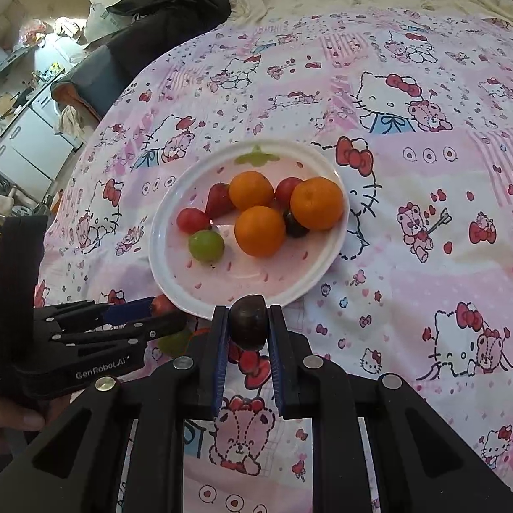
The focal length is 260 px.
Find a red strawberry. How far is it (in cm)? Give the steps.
Location: (219, 204)
Edge pixels: (213, 185), (221, 216)
Span in the image = sqrt((221 - 213)^2 + (216 - 185)^2) = 32 px
True span: about 3.2 cm
Distance = focal length * true span / span in the image = 260 * 3.2 / 32 = 26.0 cm
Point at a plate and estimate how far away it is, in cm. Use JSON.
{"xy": [196, 286], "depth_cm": 23.5}
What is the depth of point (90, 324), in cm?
18.8
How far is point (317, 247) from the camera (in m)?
0.209
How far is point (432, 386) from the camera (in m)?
0.116
